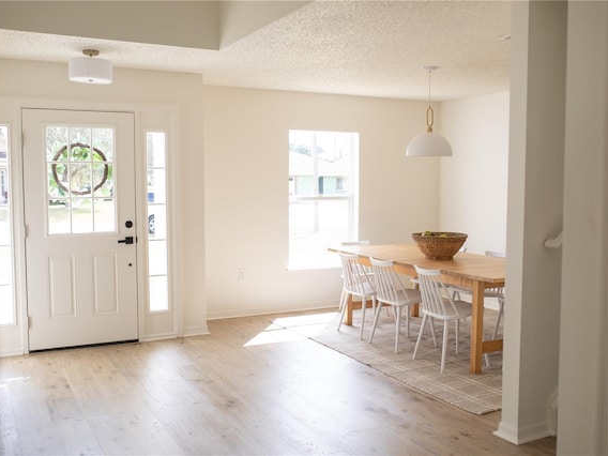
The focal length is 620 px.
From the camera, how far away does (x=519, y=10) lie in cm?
333

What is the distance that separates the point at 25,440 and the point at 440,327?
13.1 feet

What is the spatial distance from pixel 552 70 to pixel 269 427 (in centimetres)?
257

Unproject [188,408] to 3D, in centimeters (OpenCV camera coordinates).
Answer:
(-73, 115, 397)

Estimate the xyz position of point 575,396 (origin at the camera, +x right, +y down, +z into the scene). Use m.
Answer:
(1.14, 0.71, 2.60)

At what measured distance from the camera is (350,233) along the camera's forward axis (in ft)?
24.6

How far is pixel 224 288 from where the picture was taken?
6.66m

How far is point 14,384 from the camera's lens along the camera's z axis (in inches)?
177

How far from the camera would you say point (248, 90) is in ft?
21.8

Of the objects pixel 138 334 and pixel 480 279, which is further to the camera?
pixel 138 334

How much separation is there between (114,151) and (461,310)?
3.25 meters

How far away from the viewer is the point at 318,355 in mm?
5202

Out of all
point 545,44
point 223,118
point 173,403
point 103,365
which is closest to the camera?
point 545,44

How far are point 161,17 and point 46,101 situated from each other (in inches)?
52.0

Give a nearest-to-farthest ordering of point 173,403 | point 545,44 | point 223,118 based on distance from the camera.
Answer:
point 545,44
point 173,403
point 223,118

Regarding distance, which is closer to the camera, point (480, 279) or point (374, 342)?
point (480, 279)

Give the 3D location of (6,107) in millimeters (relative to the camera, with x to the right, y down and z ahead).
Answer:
(-2406, -976, 5093)

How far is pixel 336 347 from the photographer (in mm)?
5434

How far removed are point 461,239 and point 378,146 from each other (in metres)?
2.30

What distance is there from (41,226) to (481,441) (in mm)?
3867

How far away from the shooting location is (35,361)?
5.08 m

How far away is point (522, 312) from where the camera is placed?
3425 millimetres
